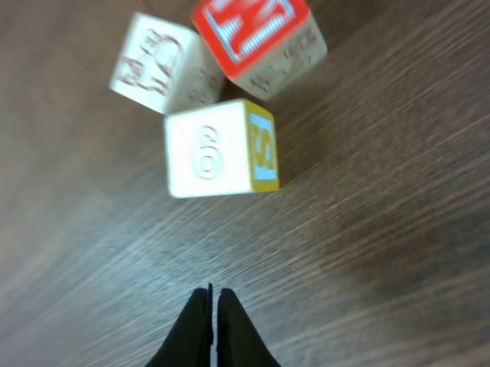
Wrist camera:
Operator: To push the white cat block at (x=168, y=75) off the farther of the photo's left and right edges, which side of it do I poke, left or right?
Robot: left
Operator: Copying the photo's arrangement of the white cat block at (x=168, y=75) and the yellow block at (x=263, y=162) onto a shelf, which side would the white cat block at (x=168, y=75) occupy, left or right?
Robot: left
